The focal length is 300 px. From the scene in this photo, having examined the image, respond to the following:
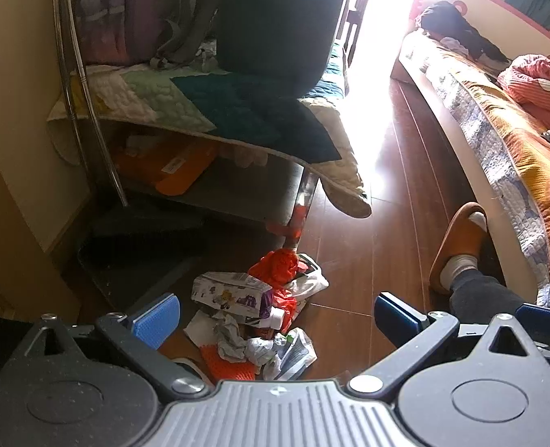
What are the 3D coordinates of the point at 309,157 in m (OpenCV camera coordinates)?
(0.058, -0.110, 0.496)

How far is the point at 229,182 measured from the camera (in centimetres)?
75.3

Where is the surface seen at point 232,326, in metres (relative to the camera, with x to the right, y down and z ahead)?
(-0.080, 0.192, 0.546)

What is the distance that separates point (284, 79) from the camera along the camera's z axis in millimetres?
517

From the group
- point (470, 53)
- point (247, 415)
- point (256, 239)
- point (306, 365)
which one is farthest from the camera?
point (470, 53)

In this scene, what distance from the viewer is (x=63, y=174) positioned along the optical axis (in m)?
0.577

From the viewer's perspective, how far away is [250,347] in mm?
553

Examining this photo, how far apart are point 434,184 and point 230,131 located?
0.932 metres

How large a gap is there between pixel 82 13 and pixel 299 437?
64.1cm

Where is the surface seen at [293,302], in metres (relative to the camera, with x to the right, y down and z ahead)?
(0.039, 0.172, 0.643)

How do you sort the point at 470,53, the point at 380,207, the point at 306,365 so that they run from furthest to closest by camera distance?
the point at 470,53 > the point at 380,207 > the point at 306,365

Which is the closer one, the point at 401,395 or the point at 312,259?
the point at 401,395

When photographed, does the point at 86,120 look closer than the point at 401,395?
No

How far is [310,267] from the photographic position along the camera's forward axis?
2.348 ft

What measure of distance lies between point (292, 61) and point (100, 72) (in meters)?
0.375

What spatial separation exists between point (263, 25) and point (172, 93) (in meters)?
0.202

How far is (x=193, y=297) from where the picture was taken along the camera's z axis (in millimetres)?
613

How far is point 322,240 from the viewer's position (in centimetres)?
83.2

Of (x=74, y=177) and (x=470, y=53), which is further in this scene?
(x=470, y=53)

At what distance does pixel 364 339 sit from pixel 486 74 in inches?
54.14

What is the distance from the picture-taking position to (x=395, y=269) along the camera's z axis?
79.9 centimetres

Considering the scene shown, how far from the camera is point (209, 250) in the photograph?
0.721m

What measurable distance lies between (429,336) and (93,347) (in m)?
0.105
